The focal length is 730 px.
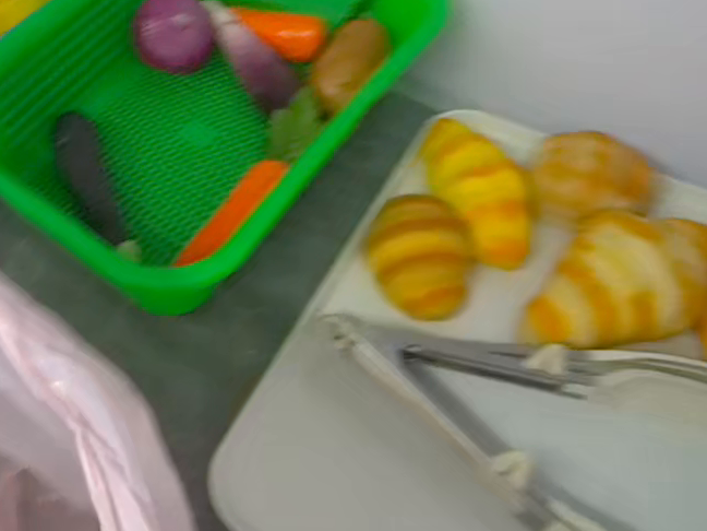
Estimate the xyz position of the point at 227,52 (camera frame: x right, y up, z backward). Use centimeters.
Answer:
(-10.9, 17.7, -64.7)

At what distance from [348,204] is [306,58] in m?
0.142

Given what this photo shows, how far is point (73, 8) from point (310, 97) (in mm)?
206

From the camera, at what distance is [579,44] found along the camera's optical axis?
627 mm

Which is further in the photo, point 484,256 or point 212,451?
point 484,256

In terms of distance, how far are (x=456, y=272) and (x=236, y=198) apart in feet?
0.514

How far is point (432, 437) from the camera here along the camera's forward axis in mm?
499

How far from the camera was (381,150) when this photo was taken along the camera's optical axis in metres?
0.641

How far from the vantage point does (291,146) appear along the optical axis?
58.3 cm

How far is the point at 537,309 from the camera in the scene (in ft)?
1.780

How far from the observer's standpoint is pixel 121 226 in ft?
1.739

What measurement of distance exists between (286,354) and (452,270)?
0.121 meters

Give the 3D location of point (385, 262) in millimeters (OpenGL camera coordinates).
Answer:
(16, 3, -538)

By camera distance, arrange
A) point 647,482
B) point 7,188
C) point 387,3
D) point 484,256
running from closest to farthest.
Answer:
point 7,188
point 647,482
point 484,256
point 387,3

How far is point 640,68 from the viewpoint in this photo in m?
0.620

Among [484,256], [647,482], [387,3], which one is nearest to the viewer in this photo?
[647,482]

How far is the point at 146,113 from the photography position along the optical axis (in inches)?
24.61

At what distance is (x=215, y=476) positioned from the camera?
1.512ft

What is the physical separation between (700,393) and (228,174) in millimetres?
325

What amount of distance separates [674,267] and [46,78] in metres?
0.455

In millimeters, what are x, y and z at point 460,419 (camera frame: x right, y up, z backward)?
(57, -86, -507)

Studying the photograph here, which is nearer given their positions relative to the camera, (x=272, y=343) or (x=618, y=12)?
(x=272, y=343)

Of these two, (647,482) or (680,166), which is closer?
(647,482)
